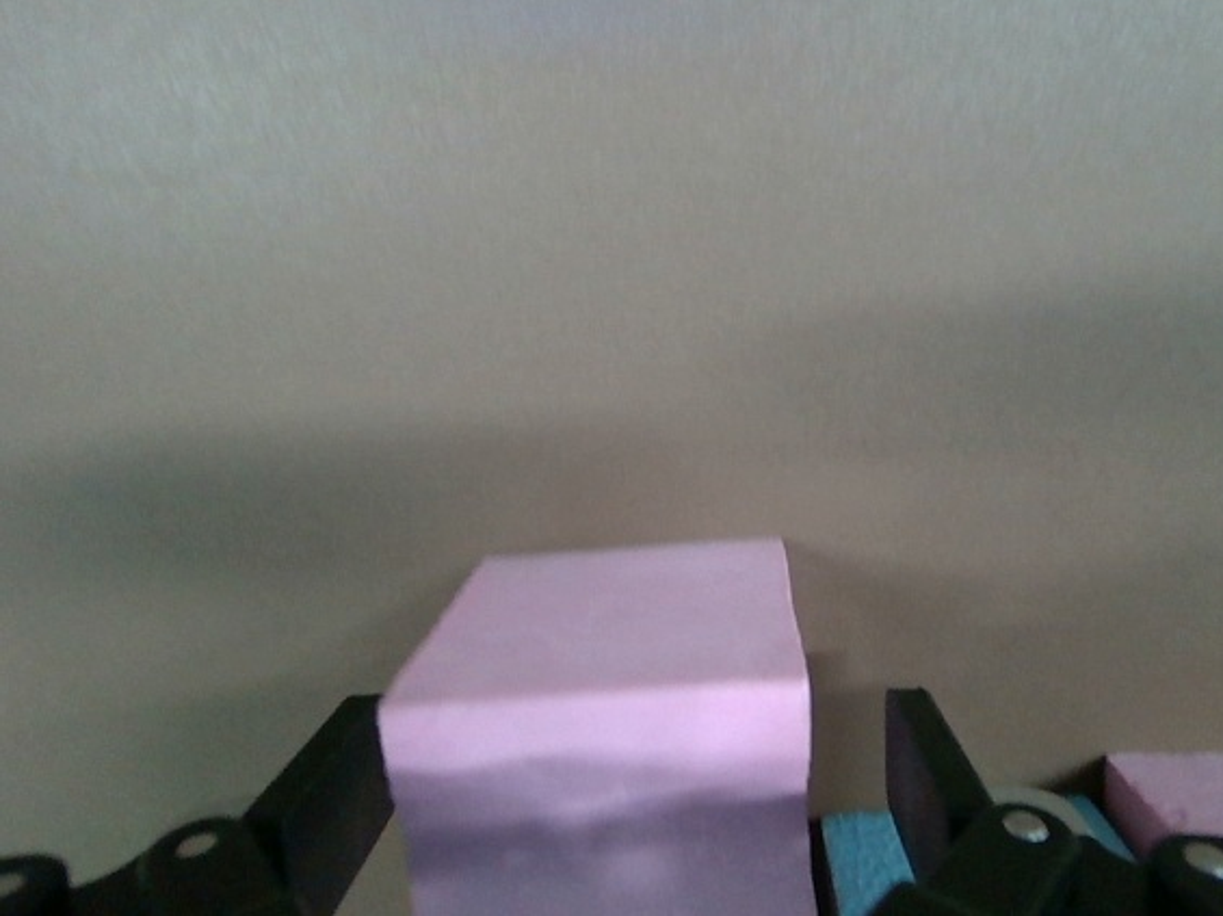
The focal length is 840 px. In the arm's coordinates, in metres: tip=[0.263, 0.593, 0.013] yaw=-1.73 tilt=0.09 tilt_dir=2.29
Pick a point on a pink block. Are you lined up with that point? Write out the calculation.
Pink block: at (607, 678)
Where the gripper would land: (642, 704)
Gap right in the image: about 0.000 m
Gap up in the image: about 0.027 m
Image right, in the arm's axes = (cos(yaw), sin(yaw)) = (cos(-1.73), sin(-1.73)) = (-0.159, -0.987)
Image up, in the arm's axes = (-sin(yaw), cos(yaw)) = (0.987, -0.159)
Move = gap right * image right + gap up * image up = 0.000 * (-0.159, -0.987) + 0.027 * (0.987, -0.159) = (0.027, -0.004) m
Goal = tip + move = (0.263, 0.593) + (0.027, -0.004) = (0.290, 0.589) m
Length of the move = sqrt(0.027^2 + (-0.004)^2) = 0.027 m
Lined up (within 0.02 m)? 0.027 >= 0.02, so no
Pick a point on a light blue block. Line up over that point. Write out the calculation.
Light blue block: at (856, 852)
Where the gripper would land: (642, 704)
Gap right in the image: about 0.043 m
Gap up in the image: about -0.035 m
Image right, in the arm's axes = (cos(yaw), sin(yaw)) = (cos(-1.73), sin(-1.73)) = (-0.159, -0.987)
Image up, in the arm's axes = (-sin(yaw), cos(yaw)) = (0.987, -0.159)
Move = gap right * image right + gap up * image up = 0.043 * (-0.159, -0.987) + (-0.035) * (0.987, -0.159) = (-0.041, -0.037) m
Goal = tip + move = (0.263, 0.593) + (-0.041, -0.037) = (0.222, 0.556) m
Length of the move = sqrt((-0.041)^2 + (-0.037)^2) = 0.055 m
Lined up before moving (within 0.02 m)? 0.055 >= 0.02, so no
